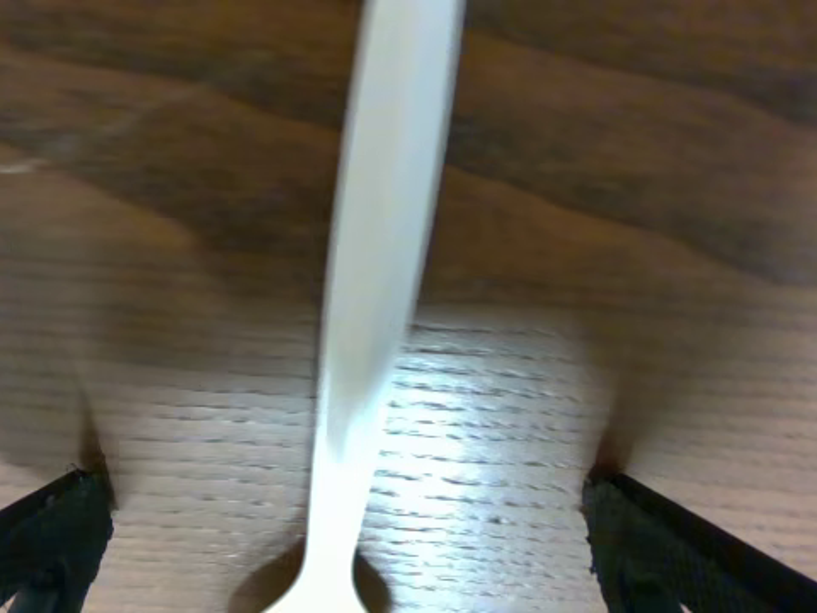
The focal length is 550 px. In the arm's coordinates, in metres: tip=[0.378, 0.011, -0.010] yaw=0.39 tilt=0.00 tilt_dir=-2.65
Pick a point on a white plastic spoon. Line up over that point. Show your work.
White plastic spoon: pixel (411, 28)
Going straight down, the gripper lands at: (335, 503)
Offset right in the picture ≈ 0.008 m
Offset up in the picture ≈ 0.074 m
Picture right, in the arm's axes = (cos(yaw), sin(yaw)) = (cos(0.39), sin(0.39)) = (0.925, 0.380)
Picture up, in the arm's axes = (-sin(yaw), cos(yaw)) = (-0.380, 0.925)
Move = offset right · picture right + offset up · picture up = 0.008 · (0.925, 0.380) + 0.074 · (-0.380, 0.925) = (-0.021, 0.071) m
Goal = tip + move = (0.378, 0.011) + (-0.021, 0.071) = (0.357, 0.082) m
Distance to move = √((-0.021)² + 0.071²) = 0.074 m
Lined up already (within 0.02 m)? 0.074 ≥ 0.02, so no
